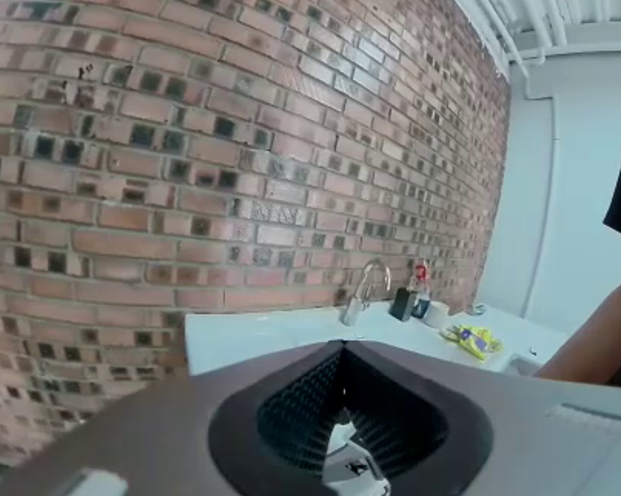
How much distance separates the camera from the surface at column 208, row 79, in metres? 0.453 m
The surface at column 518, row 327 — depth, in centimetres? 97.4 cm
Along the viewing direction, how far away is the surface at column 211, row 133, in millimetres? 497 mm
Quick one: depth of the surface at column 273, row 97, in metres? 0.534 m
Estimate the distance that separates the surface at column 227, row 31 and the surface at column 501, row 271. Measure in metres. 2.038 m
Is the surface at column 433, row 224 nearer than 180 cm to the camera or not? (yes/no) Yes
